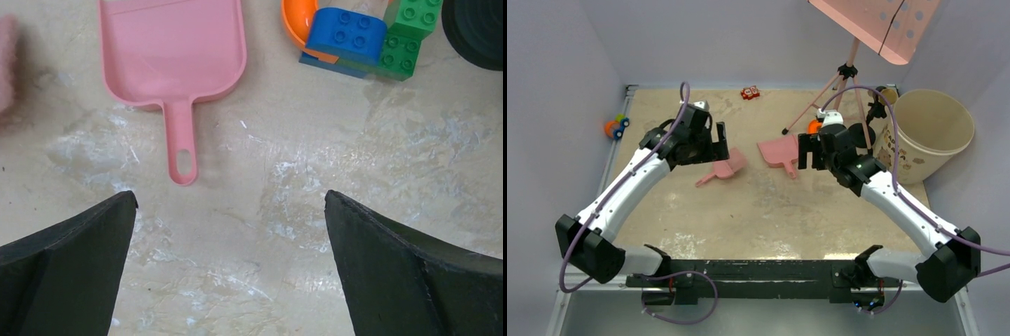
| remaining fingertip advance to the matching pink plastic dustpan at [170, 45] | 23.0 cm |
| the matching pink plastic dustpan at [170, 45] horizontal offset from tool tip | 6.0 cm left |
